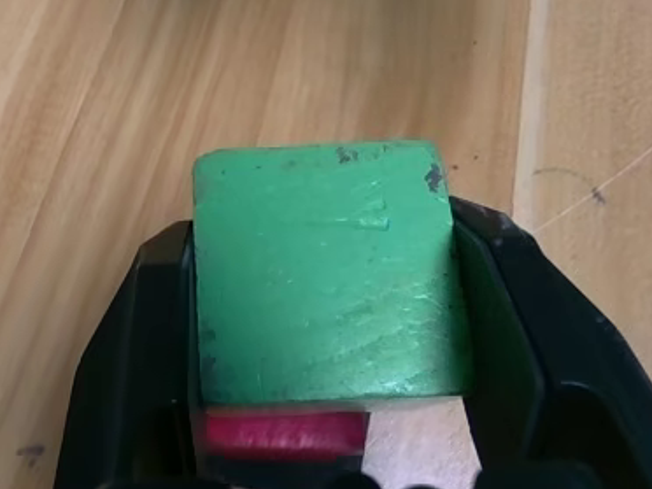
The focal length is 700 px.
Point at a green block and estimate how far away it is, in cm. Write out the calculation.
Pixel: (323, 242)
Edge pixels: (197, 283), (456, 269)
Size in pixels = √((456 − 197)² + (283 − 269)²) = 259 px
Physical size ≈ 3.9 cm
Distance from the camera = focal length × physical size / size in pixels = 700 × 3.9 / 259 = 10.5 cm
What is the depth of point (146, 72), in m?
0.227
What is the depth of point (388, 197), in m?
0.109
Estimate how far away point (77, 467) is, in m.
0.079
